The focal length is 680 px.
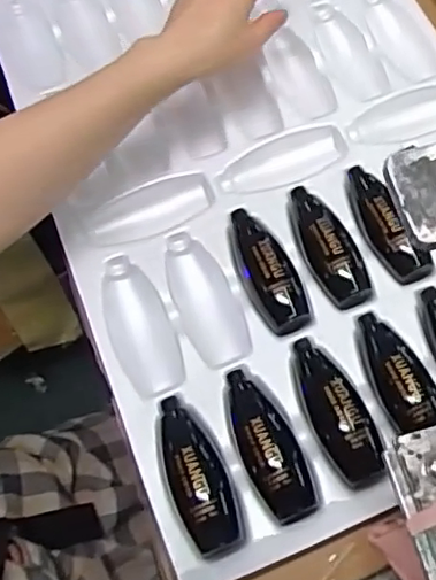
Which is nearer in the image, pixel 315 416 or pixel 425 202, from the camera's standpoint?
pixel 425 202

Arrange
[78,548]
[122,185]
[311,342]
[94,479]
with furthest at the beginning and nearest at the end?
[94,479] → [78,548] → [122,185] → [311,342]

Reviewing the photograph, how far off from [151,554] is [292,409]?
11.07 inches

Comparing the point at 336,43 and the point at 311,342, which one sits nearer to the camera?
the point at 311,342

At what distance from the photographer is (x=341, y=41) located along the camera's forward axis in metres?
0.605

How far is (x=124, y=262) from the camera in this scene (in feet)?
1.750

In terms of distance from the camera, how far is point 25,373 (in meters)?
1.456

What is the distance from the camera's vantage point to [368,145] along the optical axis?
0.557m

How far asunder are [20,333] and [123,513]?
0.637 meters

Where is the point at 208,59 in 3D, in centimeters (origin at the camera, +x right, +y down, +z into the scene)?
(-0.7, -17.1, 49.9)

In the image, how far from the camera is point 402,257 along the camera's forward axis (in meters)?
0.535

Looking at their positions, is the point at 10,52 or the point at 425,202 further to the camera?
the point at 10,52

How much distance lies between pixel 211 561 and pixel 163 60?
341 millimetres

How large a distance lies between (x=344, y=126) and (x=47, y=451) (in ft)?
1.377

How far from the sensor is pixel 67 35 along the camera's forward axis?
0.628 metres

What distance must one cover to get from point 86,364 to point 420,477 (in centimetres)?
120.6

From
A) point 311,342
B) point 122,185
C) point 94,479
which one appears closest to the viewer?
point 311,342

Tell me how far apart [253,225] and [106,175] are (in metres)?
0.129

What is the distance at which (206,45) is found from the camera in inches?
19.57

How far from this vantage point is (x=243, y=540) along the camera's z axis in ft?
1.451

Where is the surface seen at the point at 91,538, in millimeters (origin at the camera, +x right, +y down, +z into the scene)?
(-112, 221, 636)

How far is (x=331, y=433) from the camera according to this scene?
489mm

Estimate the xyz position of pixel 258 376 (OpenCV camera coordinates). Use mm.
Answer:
(29, 60, 486)
